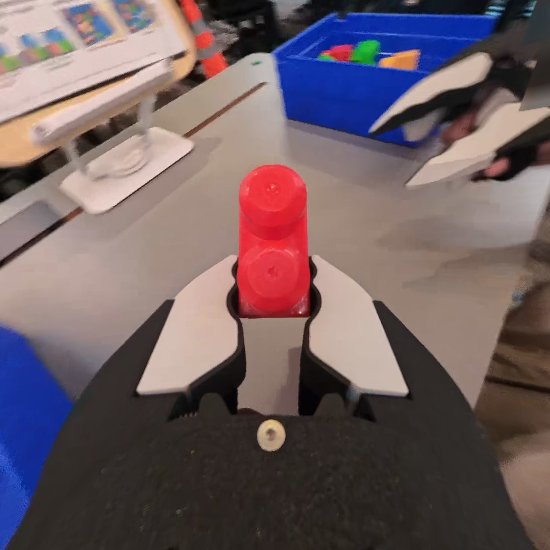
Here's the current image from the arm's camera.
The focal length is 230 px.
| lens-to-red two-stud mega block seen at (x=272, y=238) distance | 3.8 inches |
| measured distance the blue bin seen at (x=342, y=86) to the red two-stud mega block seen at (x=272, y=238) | 15.8 inches |
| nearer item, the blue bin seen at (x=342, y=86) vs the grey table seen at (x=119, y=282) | the grey table |
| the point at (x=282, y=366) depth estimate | 9.1 inches |
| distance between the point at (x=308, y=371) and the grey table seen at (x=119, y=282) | 12.7 inches |
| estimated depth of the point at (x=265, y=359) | 9.3 inches |
